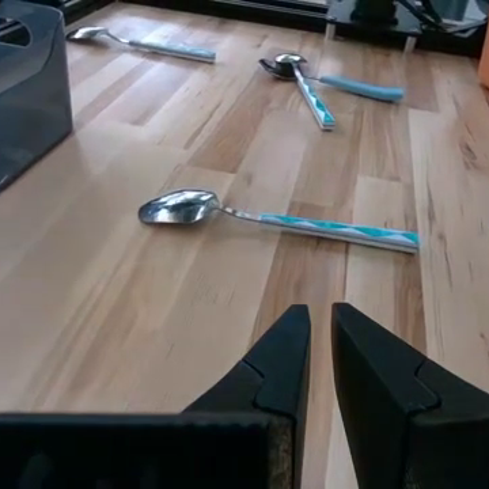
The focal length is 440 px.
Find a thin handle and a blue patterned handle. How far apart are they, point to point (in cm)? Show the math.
Thin handle: at (174, 49), depth ≈ 48.5 cm
Blue patterned handle: at (397, 239), depth ≈ 27.0 cm
Offset across the image ≈ 28.7 cm
Depth offset = 48.5 - 27.0 = 21.5 cm
Total distance = sqrt(offset across the image^2 + depth offset^2) = sqrt(28.7^2 + 21.5^2) = 35.9 cm
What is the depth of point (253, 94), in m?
0.43
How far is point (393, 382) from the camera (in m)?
0.07
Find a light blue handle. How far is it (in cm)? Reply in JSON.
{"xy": [387, 94], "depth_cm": 44.3}
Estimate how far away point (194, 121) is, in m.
0.38
